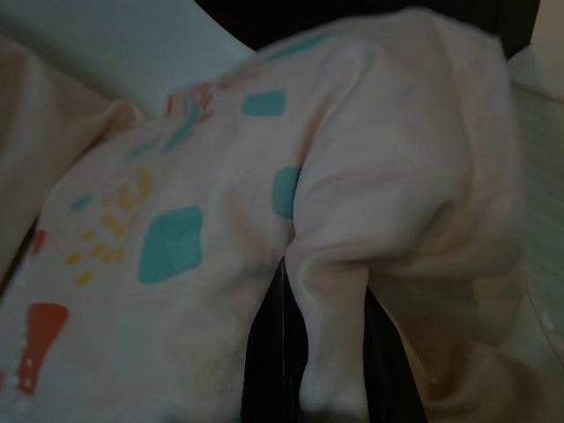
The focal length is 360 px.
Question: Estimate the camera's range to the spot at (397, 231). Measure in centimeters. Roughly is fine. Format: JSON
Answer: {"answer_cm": 8}

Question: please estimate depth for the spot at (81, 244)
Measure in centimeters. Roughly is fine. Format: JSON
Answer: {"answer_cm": 16}

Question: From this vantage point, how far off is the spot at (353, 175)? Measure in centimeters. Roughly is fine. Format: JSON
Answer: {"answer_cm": 9}

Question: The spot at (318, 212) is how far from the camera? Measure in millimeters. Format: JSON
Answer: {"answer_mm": 91}

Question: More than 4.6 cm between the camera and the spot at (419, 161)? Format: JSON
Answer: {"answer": true}

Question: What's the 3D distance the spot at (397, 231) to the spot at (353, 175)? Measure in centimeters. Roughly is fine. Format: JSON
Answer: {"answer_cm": 2}

